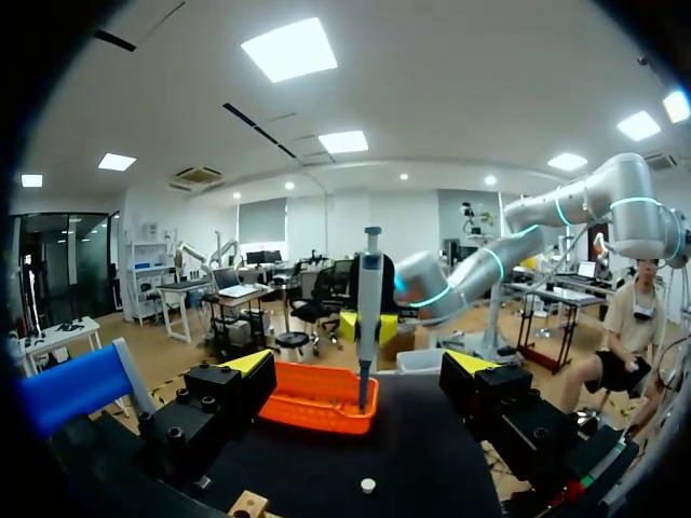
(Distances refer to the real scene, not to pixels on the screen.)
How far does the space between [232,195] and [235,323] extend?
3.661 m

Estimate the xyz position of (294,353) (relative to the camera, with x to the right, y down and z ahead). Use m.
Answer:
(-0.680, 0.920, 2.337)

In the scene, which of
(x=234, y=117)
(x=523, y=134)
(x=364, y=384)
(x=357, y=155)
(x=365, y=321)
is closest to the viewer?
(x=365, y=321)

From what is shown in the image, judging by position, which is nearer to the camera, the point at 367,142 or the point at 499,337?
the point at 499,337

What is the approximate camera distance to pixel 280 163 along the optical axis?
346.0cm

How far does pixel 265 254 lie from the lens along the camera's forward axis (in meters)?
5.615

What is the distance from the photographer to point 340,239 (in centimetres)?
536.0

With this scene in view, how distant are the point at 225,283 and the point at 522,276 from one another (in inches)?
170.25

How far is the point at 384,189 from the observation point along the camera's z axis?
5.112m

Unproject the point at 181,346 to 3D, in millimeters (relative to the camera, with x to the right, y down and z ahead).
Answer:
(-2222, 987, 2177)

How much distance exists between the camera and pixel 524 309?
1935mm

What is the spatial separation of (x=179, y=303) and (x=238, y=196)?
291.6 cm

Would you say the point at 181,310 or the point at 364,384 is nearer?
the point at 364,384

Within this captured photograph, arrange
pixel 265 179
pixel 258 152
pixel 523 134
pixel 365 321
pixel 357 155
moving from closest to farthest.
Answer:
pixel 365 321, pixel 523 134, pixel 258 152, pixel 357 155, pixel 265 179

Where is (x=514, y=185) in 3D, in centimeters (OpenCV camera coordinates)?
(345.4, -185.0, 389.0)

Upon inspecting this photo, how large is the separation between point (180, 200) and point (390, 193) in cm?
492.4

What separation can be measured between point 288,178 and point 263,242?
89.79 inches

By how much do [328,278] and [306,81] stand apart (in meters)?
2.213

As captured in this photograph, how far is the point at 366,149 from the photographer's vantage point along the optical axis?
9.837ft

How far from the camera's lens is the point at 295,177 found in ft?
13.179

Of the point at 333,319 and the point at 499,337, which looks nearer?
the point at 499,337

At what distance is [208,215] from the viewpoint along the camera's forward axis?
15.985 ft

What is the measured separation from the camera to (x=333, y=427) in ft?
1.279
